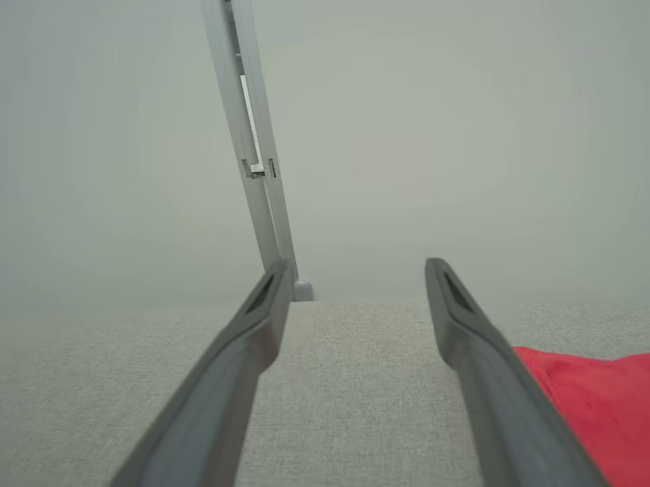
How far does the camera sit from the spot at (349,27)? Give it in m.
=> 0.529 m or so.
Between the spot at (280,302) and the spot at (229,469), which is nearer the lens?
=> The closer one is the spot at (229,469).
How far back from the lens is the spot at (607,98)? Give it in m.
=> It's 0.510 m away.
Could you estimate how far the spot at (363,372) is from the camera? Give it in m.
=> Around 0.299 m.
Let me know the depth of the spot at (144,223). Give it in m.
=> Roughly 0.742 m from the viewpoint.
